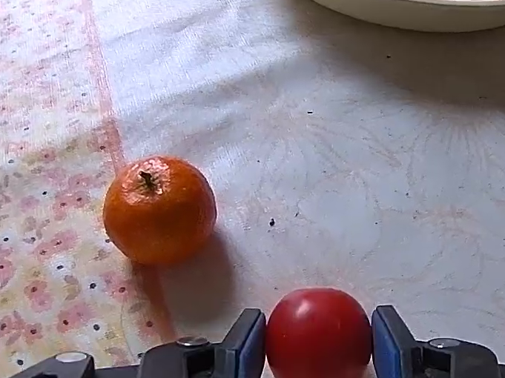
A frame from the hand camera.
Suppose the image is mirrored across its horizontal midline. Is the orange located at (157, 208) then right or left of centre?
left
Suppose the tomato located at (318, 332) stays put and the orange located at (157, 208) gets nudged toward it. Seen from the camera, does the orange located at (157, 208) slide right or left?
right
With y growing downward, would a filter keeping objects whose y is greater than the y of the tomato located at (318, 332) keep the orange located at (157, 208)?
no
